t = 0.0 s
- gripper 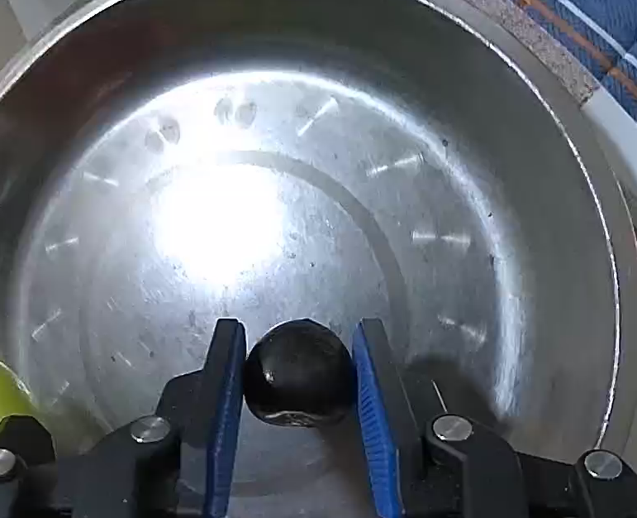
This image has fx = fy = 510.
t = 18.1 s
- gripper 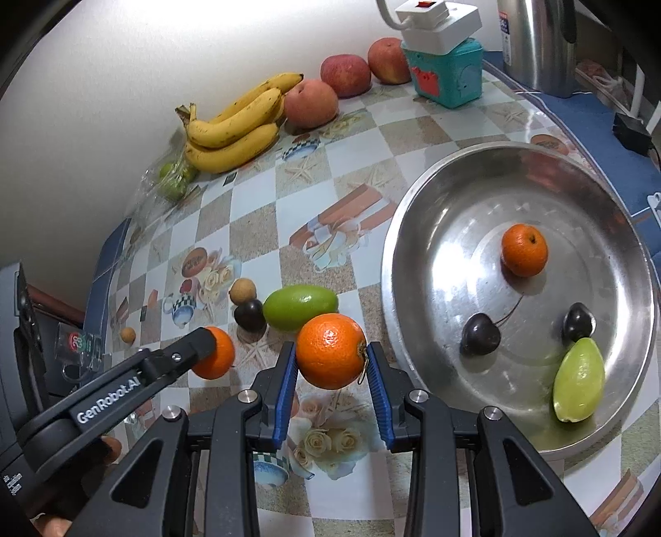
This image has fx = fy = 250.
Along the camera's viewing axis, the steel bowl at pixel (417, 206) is seventeen centimetres out.
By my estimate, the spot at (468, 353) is fifteen centimetres from the camera.
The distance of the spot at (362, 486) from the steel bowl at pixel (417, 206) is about twenty-one centimetres.
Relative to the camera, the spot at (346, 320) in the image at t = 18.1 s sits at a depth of twelve centimetres.
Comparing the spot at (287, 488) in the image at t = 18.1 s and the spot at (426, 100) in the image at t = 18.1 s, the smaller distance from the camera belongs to the spot at (287, 488) in the image at t = 18.1 s.
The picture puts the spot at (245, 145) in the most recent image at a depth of thirty centimetres.
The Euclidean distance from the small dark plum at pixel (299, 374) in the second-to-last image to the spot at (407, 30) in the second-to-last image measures ten centimetres.
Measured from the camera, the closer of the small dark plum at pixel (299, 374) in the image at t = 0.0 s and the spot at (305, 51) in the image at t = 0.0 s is the small dark plum at pixel (299, 374) in the image at t = 0.0 s.
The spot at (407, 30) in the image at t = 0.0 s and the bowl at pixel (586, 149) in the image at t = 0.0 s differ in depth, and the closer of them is the bowl at pixel (586, 149) in the image at t = 0.0 s.
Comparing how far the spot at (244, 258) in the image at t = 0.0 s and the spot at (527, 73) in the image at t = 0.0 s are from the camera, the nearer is the spot at (527, 73) in the image at t = 0.0 s.
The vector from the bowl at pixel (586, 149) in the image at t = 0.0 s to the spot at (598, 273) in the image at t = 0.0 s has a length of three centimetres.
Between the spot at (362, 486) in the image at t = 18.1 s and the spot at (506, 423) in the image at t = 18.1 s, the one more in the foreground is the spot at (506, 423) in the image at t = 18.1 s.
